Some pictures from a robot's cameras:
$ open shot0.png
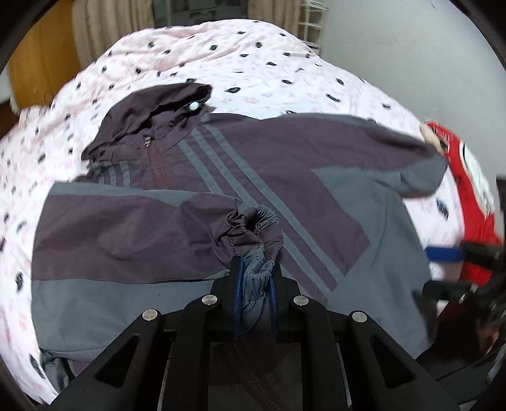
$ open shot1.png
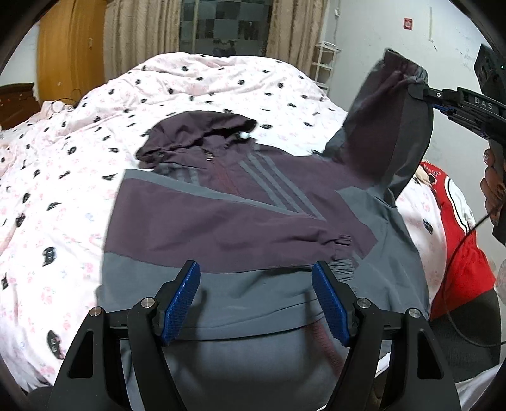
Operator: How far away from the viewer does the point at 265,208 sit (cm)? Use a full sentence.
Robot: The range from the camera to the point at 265,208 is 20.3 centimeters.
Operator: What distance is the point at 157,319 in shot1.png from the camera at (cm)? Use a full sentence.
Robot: The point at 157,319 in shot1.png lies at roughly 6.5 centimeters from the camera.
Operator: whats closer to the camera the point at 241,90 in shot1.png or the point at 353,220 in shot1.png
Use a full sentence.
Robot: Between the point at 241,90 in shot1.png and the point at 353,220 in shot1.png, the one that comes first in depth is the point at 353,220 in shot1.png.
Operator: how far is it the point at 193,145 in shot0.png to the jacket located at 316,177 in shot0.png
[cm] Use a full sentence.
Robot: The Euclidean distance from the point at 193,145 in shot0.png to the jacket located at 316,177 in shot0.png measures 13.6 centimeters.
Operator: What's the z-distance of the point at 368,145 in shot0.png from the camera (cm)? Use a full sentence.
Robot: The z-distance from the camera to the point at 368,145 in shot0.png is 22.3 centimeters.
